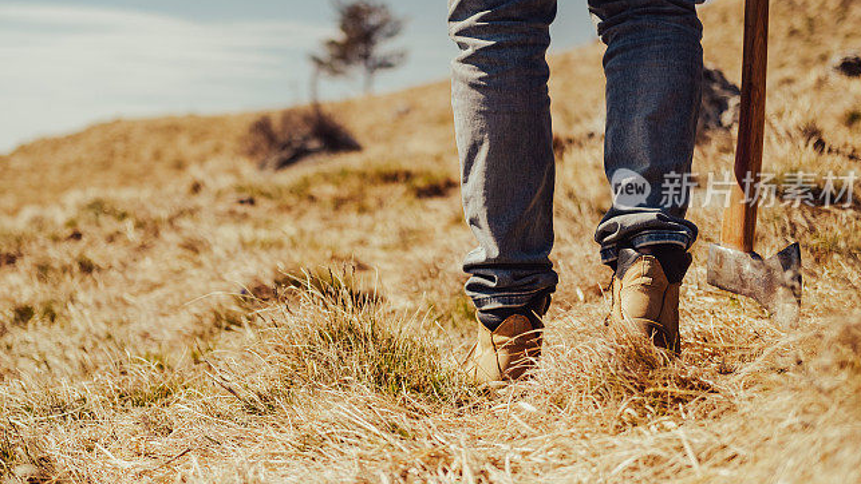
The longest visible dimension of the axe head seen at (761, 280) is 0.17m.
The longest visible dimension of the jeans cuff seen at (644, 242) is 0.16m.
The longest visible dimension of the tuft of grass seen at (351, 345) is 0.42m.
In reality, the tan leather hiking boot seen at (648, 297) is 0.12m wide.
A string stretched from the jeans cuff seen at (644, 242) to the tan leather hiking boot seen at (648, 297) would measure 0.10m.
